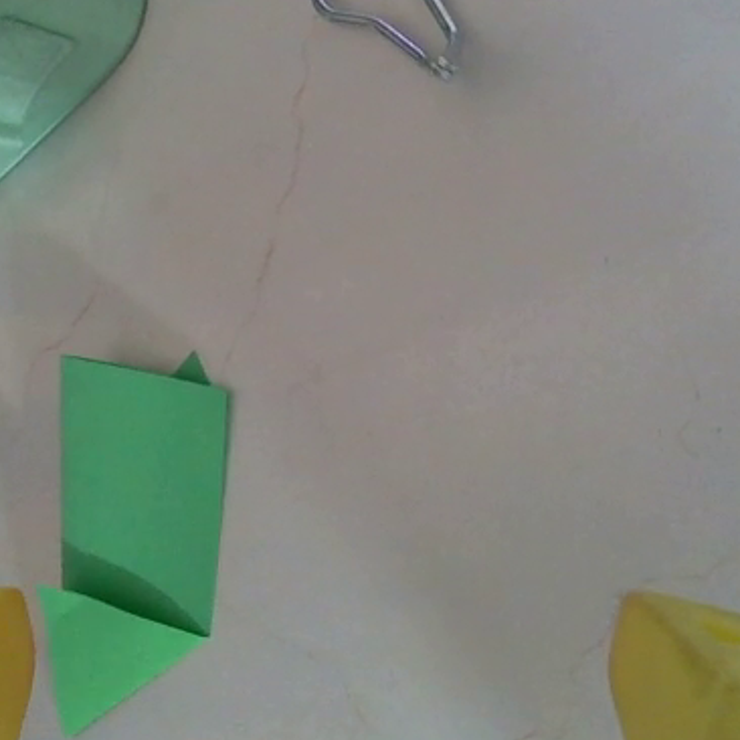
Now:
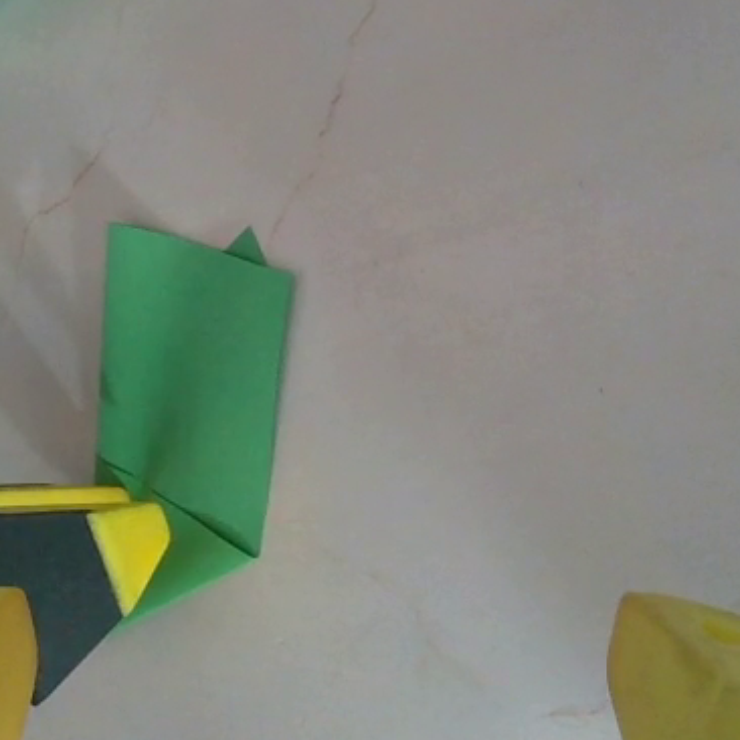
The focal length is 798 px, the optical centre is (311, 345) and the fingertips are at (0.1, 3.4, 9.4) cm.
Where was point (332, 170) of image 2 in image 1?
[264, 308]
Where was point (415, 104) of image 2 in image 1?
[325, 256]
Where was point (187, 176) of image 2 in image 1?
[154, 316]
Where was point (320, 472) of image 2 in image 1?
[255, 558]
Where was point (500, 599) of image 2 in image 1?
[407, 664]
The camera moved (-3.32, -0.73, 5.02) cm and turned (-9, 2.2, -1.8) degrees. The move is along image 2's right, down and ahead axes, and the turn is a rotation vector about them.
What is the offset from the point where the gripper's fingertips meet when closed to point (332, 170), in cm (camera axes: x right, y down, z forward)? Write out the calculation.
In image 1: (264, 308)
Lens distortion: small
Corrected for the turn = (264, 308) rotated by (9, -2.2, 1.8) degrees = (235, 178)
Shift in x = 235 - 332 = -97 px
Pixels from centre = 235 - 311 = -76 px
Depth = (focal length * move right - pixels from centre * move ahead) / shift = (798 * (-3.32) - (-76) * 5.02) / (-97) = (-2649.36 - (-381.52)) / (-97) = -2267.84 / (-97) = 23.4 cm
Right of the camera = (x - centre x) * depth / focal length = (332 - 311) * 23.4 / 798 = 0.6 cm
Down from the camera = (y - centre y) * depth / focal length = (170 - 345) * 23.4 / 798 = -5.1 cm
Offset = (right, down, depth) - fingertips = (0.6, -5.1, 23.4) - (0.1, 3.4, 9.4) = (0.5, -8.5, 14.0) cm
Between the fingers? no
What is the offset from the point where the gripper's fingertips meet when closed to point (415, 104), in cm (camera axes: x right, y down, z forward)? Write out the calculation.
In image 1: (325, 256)
Lens distortion: small
Corrected for the turn = (325, 256) rotated by (9, -2.2, 1.8) degrees = (299, 126)
Shift in x = 299 - 415 = -116 px
Pixels from centre = 299 - 311 = -12 px
Depth = (focal length * move right - pixels from centre * move ahead) / shift = (798 * (-3.32) - (-12) * 5.02) / (-116) = (-2649.36 - (-60.24)) / (-116) = -2589.12 / (-116) = 22.3 cm
Right of the camera = (x - centre x) * depth / focal length = (415 - 311) * 22.3 / 798 = 2.9 cm
Down from the camera = (y - centre y) * depth / focal length = (104 - 345) * 22.3 / 798 = -6.7 cm
Offset = (right, down, depth) - fingertips = (2.9, -6.7, 22.3) - (0.1, 3.4, 9.4) = (2.8, -10.1, 12.9) cm
Between the fingers? no
